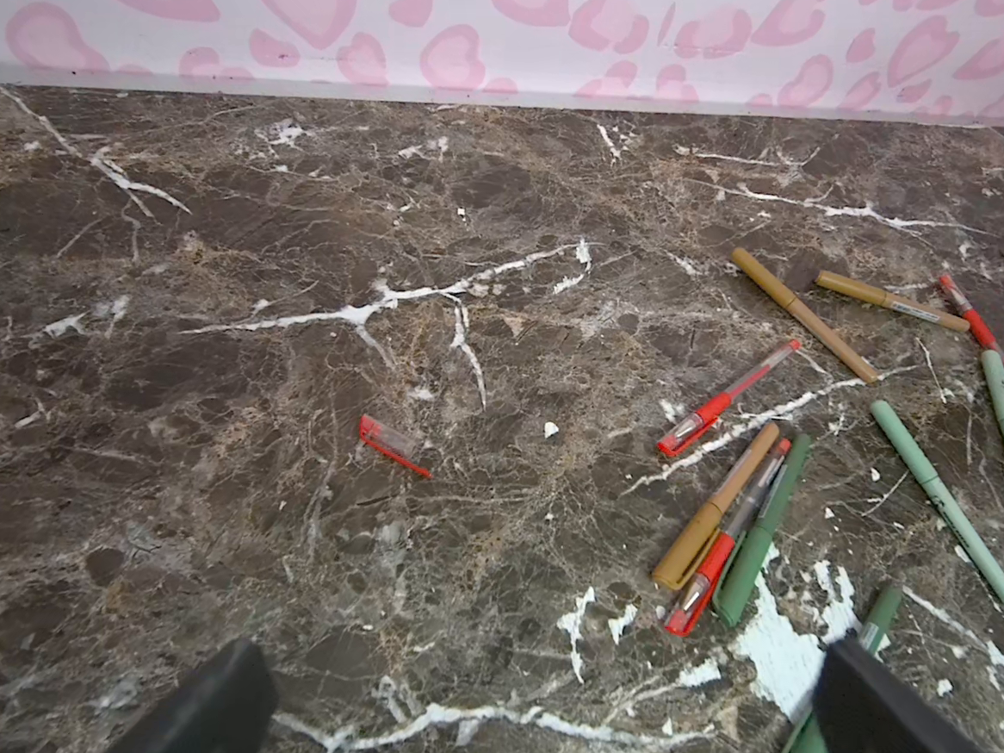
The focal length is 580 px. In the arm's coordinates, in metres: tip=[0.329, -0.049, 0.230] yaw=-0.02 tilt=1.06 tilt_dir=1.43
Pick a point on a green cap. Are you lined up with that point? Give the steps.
Green cap: pixel (734, 591)
Where the gripper would land if lowered vertically: (433, 727)
Gap right in the picture: about 0.163 m
Gap up in the picture: about 0.060 m
Picture right, in the arm's axes = (cos(yaw), sin(yaw)) = (cos(-0.02), sin(-0.02)) = (1.000, -0.020)
Picture up, in the arm's axes = (-sin(yaw), cos(yaw)) = (0.020, 1.000)
Move = gap right * picture right + gap up * picture up = 0.163 * (1.000, -0.020) + 0.060 * (0.020, 1.000) = (0.164, 0.057) m
New position = tip + move = (0.329, -0.049) + (0.164, 0.057) = (0.493, 0.008) m
Length of the move = sqrt(0.164^2 + 0.057^2) = 0.174 m
Lined up (within 0.02 m)? 0.174 >= 0.02, so no
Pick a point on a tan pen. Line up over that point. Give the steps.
Tan pen: pixel (745, 261)
Where the gripper would land if lowered vertically: (433, 727)
Gap right in the picture: about 0.219 m
Gap up in the picture: about 0.295 m
Picture right, in the arm's axes = (cos(yaw), sin(yaw)) = (cos(-0.02), sin(-0.02)) = (1.000, -0.020)
Picture up, in the arm's axes = (-sin(yaw), cos(yaw)) = (0.020, 1.000)
Move = gap right * picture right + gap up * picture up = 0.219 * (1.000, -0.020) + 0.295 * (0.020, 1.000) = (0.225, 0.291) m
New position = tip + move = (0.329, -0.049) + (0.225, 0.291) = (0.554, 0.242) m
Length of the move = sqrt(0.225^2 + 0.291^2) = 0.368 m
Lined up before moving (within 0.02 m)? 0.368 >= 0.02, so no
